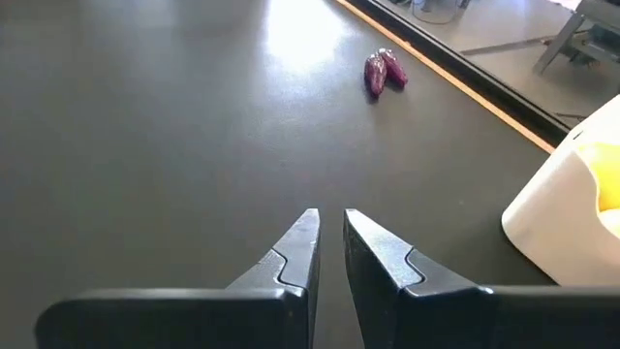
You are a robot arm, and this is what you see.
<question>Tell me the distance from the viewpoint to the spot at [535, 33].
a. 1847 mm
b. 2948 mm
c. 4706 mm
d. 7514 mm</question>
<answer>b</answer>
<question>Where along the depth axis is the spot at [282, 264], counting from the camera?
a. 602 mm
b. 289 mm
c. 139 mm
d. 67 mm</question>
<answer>d</answer>
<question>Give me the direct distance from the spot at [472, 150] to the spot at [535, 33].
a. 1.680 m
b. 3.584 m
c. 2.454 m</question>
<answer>b</answer>
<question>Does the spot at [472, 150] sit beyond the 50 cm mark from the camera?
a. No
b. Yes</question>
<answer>a</answer>
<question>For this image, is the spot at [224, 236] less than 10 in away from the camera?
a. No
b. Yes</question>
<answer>b</answer>
